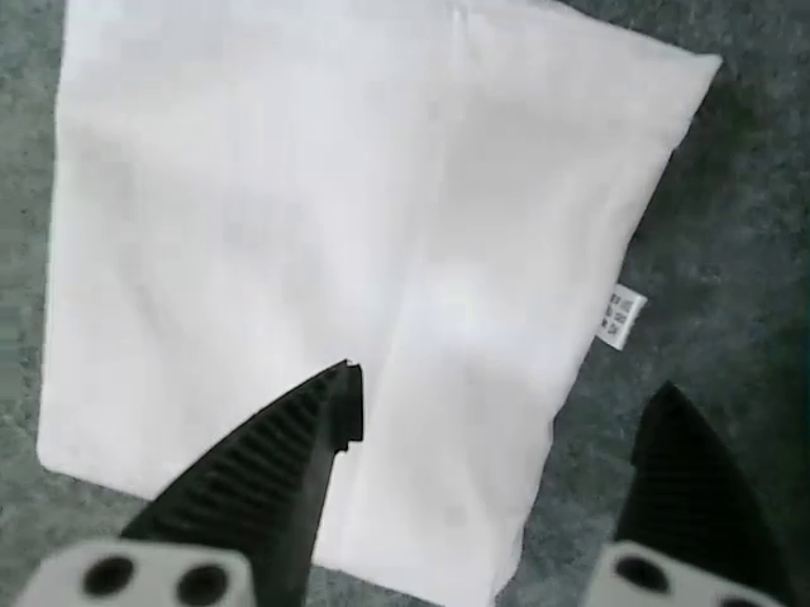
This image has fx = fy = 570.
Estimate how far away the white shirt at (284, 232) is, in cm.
16.8
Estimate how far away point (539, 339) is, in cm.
16.5
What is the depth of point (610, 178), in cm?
15.4
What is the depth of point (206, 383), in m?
0.185
